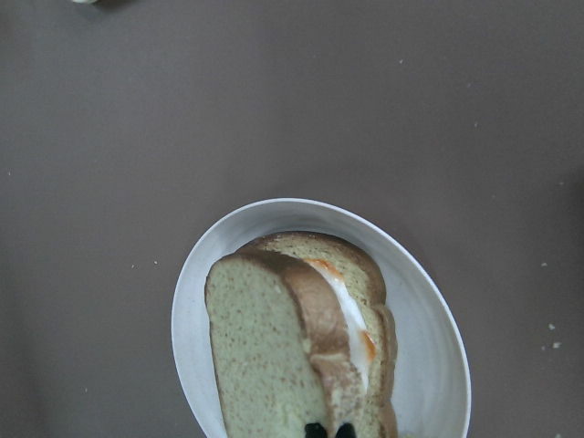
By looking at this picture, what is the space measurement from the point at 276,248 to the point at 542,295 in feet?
0.47

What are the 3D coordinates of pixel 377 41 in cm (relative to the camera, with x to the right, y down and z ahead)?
(4.8, -9.9, 23.8)

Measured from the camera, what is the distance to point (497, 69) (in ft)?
0.69

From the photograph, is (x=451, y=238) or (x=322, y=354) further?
(x=451, y=238)

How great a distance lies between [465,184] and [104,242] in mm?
302

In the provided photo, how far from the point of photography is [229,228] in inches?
10.93

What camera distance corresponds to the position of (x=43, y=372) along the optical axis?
45.0cm

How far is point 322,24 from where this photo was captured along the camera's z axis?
25.3 centimetres

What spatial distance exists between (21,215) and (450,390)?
431mm

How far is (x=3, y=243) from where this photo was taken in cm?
45.9

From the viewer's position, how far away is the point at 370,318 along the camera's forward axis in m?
0.24

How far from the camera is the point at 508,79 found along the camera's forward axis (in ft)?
0.69

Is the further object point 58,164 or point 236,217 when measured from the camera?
point 58,164

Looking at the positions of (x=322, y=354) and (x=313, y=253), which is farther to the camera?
(x=313, y=253)

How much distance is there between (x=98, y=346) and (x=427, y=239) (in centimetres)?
32.3

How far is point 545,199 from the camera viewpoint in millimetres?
207

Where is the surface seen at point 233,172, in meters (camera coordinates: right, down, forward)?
(-0.042, -0.032, 0.297)

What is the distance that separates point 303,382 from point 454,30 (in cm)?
18.8

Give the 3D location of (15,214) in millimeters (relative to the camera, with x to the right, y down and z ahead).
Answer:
(-291, -3, 441)

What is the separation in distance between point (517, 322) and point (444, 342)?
1.51 inches

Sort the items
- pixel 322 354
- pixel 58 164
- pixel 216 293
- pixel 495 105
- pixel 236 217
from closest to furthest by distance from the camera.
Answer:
pixel 322 354 < pixel 216 293 < pixel 495 105 < pixel 236 217 < pixel 58 164

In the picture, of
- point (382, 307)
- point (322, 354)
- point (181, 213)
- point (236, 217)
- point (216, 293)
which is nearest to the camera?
point (322, 354)

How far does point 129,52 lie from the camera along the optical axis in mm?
333
